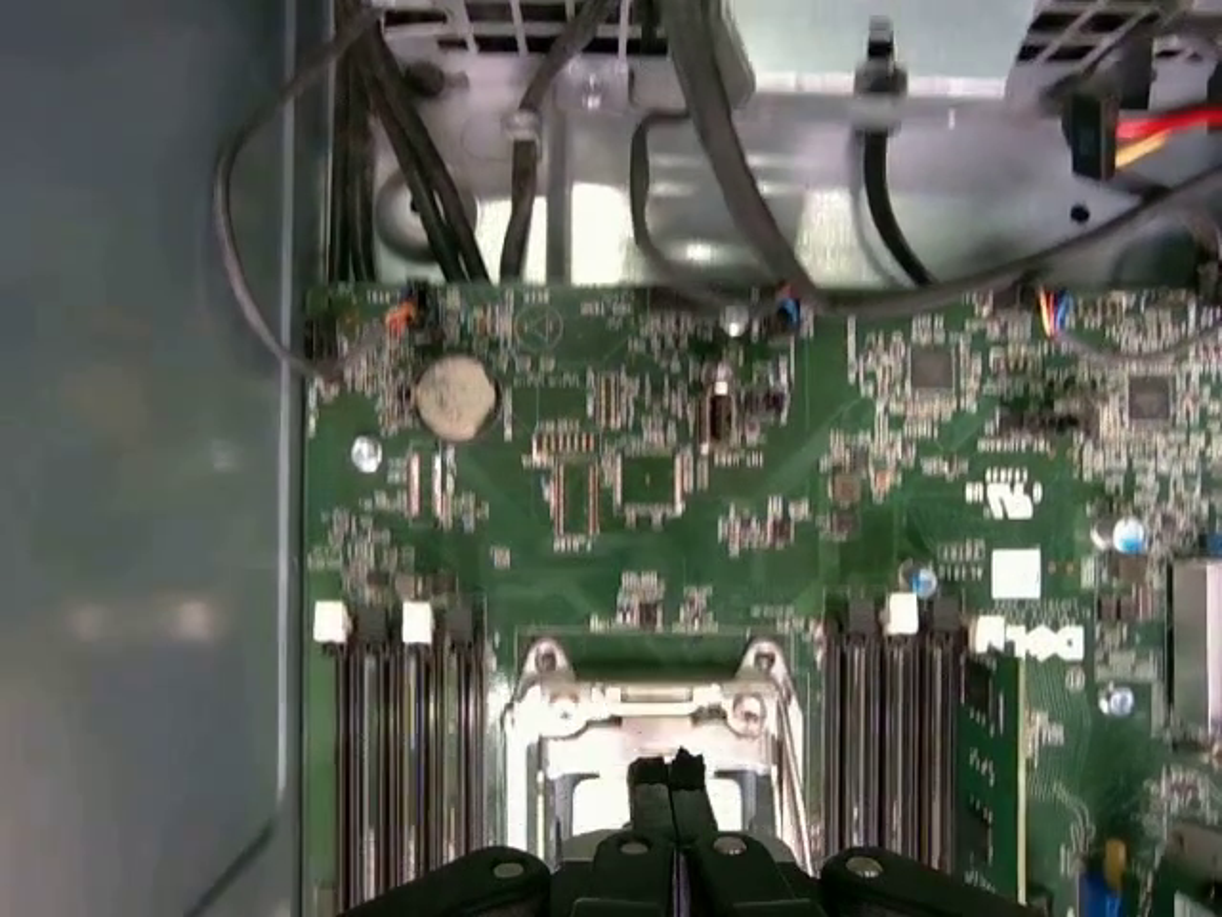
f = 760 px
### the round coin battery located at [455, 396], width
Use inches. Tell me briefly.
Looks like 0.8 inches.

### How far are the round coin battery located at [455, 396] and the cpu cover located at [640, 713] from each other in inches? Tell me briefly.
Looks like 3.6 inches.

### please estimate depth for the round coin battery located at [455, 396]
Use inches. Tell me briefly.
That's 7.4 inches.

